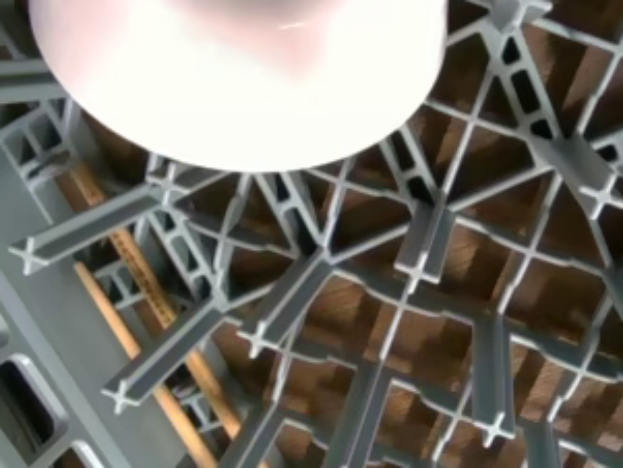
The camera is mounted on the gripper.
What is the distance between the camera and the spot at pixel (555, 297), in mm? 269 mm
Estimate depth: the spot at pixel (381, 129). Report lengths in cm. 18.7 cm
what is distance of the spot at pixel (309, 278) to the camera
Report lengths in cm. 26.3 cm
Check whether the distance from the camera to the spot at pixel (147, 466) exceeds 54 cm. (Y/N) N
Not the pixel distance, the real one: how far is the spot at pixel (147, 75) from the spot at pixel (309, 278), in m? 0.116 m
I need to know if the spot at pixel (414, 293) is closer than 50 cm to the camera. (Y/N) Y
